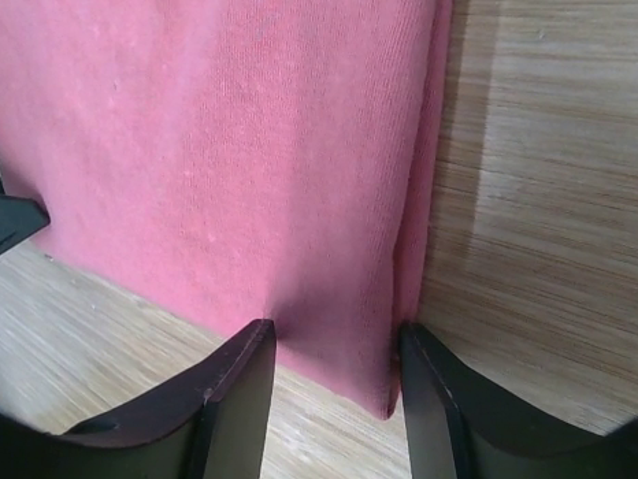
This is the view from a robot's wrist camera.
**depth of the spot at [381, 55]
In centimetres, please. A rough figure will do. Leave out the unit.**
12

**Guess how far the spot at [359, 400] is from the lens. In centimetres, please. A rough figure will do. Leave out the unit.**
15

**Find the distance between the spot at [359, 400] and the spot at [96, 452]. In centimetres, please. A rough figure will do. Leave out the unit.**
11

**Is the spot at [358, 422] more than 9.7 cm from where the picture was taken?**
Yes.

